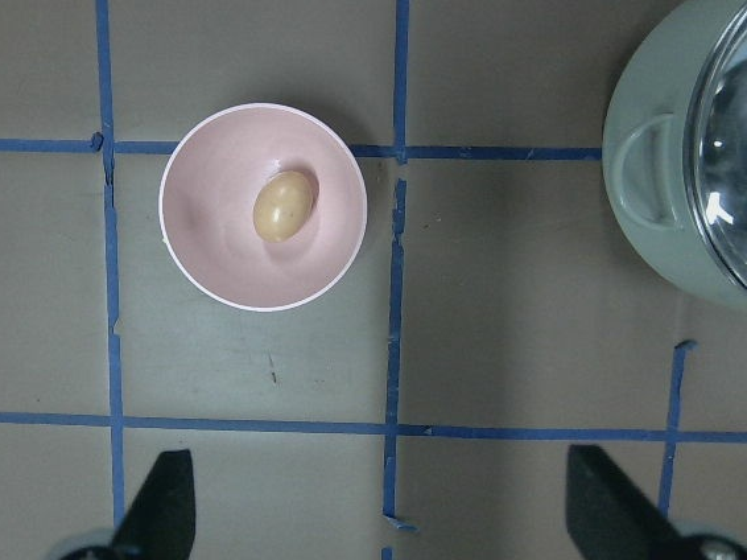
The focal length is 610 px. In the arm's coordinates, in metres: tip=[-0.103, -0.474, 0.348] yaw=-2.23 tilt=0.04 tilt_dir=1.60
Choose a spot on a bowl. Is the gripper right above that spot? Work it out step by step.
Bowl: pixel (207, 245)
Where the gripper would land: (358, 257)
Gap right in the picture ~ -0.118 m
Gap up in the picture ~ 0.015 m
Picture right, in the arm's axes = (cos(yaw), sin(yaw)) = (cos(-2.23), sin(-2.23)) = (-0.612, -0.790)
Picture up, in the arm's axes = (-sin(yaw), cos(yaw)) = (0.790, -0.612)
Move = gap right * picture right + gap up * picture up = -0.118 * (-0.612, -0.790) + 0.015 * (0.790, -0.612) = (0.084, 0.084) m
New position = tip + move = (-0.103, -0.474) + (0.084, 0.084) = (-0.019, -0.390) m
Length of the move = sqrt(0.084**2 + 0.084**2) = 0.119 m
Lined up (within 0.02 m)? 0.119 >= 0.02, so no
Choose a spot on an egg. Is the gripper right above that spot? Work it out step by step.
Egg: pixel (281, 206)
Where the gripper would land: (358, 257)
Gap right in the picture ~ -0.058 m
Gap up in the picture ~ 0.046 m
Picture right, in the arm's axes = (cos(yaw), sin(yaw)) = (cos(-2.23), sin(-2.23)) = (-0.612, -0.790)
Picture up, in the arm's axes = (-sin(yaw), cos(yaw)) = (0.790, -0.612)
Move = gap right * picture right + gap up * picture up = -0.058 * (-0.612, -0.790) + 0.046 * (0.790, -0.612) = (0.072, 0.018) m
New position = tip + move = (-0.103, -0.474) + (0.072, 0.018) = (-0.031, -0.456) m
Length of the move = sqrt(0.072**2 + 0.018**2) = 0.074 m
Lined up (within 0.02 m)? 0.074 >= 0.02, so no
